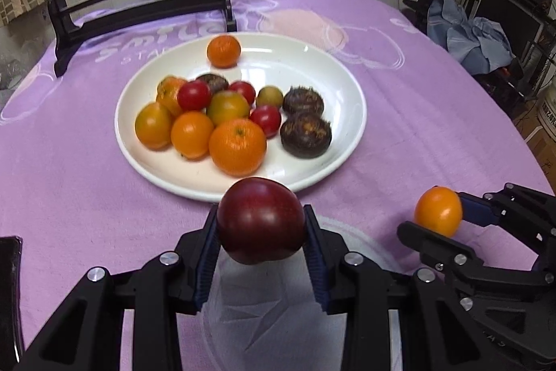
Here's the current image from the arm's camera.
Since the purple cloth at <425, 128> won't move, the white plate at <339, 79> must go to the right in the image to meet it.
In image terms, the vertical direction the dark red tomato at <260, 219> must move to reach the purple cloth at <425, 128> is up.
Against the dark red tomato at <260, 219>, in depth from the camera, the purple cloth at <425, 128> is farther.
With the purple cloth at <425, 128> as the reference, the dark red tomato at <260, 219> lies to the left in the picture.
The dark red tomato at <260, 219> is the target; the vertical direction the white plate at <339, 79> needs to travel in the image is down.
